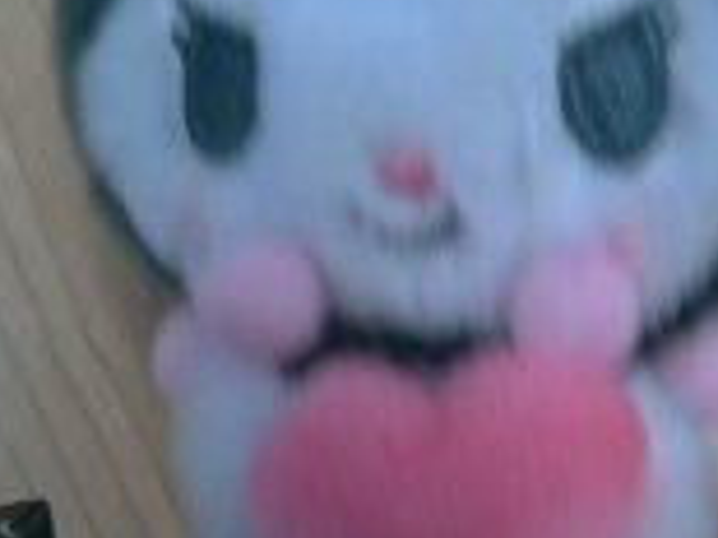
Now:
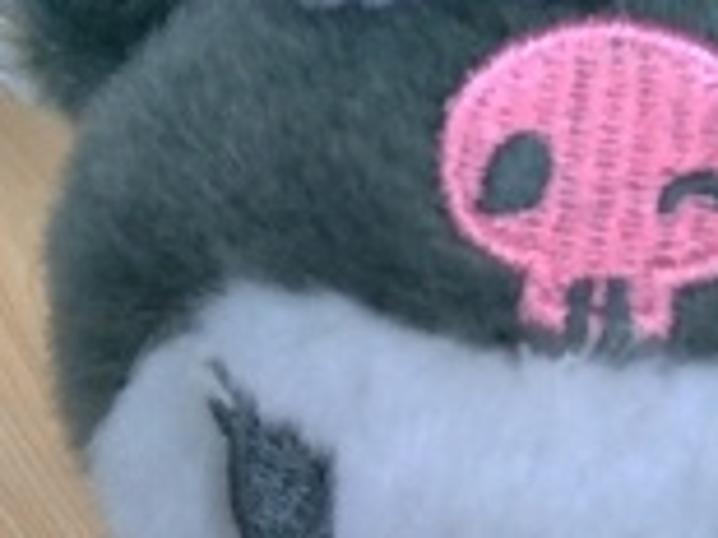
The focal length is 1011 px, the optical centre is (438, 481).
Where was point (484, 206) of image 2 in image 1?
out of view
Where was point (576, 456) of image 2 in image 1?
moved
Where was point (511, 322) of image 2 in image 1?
moved
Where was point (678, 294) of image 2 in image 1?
out of view
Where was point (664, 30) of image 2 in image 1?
out of view
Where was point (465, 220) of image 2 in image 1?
out of view
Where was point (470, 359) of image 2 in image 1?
moved
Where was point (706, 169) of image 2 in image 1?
out of view
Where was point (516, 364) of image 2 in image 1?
moved
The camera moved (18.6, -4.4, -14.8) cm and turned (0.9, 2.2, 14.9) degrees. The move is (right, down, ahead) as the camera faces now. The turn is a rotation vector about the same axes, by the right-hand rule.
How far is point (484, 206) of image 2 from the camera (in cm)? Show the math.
Match in image 1: out of view, so can't triangulate
Estimated depth ≈ 5.5 cm
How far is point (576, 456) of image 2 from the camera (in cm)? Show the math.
Match in image 1: it moved, so can't triangulate
Estimated depth ≈ 5.9 cm
